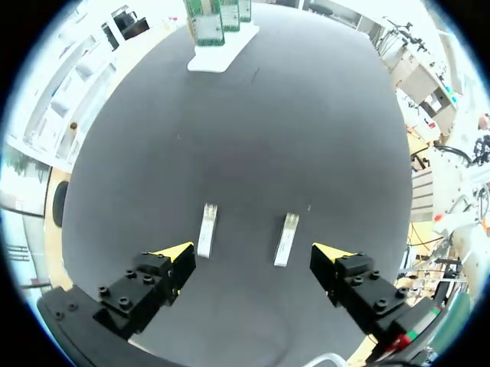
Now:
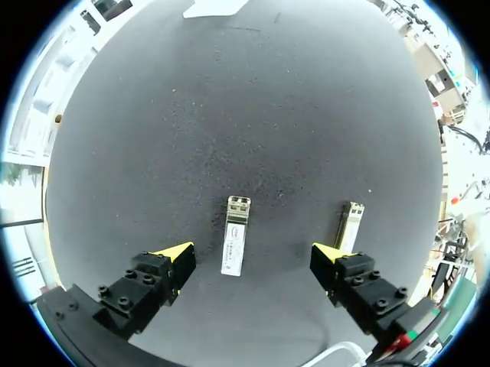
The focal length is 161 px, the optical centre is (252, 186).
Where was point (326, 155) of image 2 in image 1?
[270, 184]
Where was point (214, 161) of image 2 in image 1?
[199, 185]
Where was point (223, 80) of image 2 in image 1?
[209, 132]
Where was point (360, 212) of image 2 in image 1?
[294, 221]
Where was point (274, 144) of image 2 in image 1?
[235, 176]
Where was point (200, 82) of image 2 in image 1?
[195, 133]
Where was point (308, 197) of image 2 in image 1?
[255, 211]
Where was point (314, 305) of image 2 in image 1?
[263, 293]
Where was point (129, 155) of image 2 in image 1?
[147, 176]
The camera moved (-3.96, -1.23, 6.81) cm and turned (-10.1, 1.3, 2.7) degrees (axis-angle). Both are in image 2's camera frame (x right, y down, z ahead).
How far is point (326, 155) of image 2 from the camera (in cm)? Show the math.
Same point in image 1: (270, 184)
Lens distortion: too large to triangulate
Estimated depth ≈ 11.0 cm
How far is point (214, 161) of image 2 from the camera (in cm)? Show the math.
Same point in image 1: (199, 185)
Lens distortion: small
Corrected for the turn = (199, 185) rotated by (10.1, -1.3, -2.7) degrees = (193, 159)
Parallax in x = 193 − 214 = -21 px
Pixels from centre = 193 − 252 = -59 px
Depth = (focal length × move right − pixels from centre × move ahead) ÷ parallax = (161 × (-3.96) − (-59) × 6.81) ÷ (-21) = (-637.56 − (-401.79)) ÷ (-21) = -235.77 ÷ (-21) = 11.2 cm
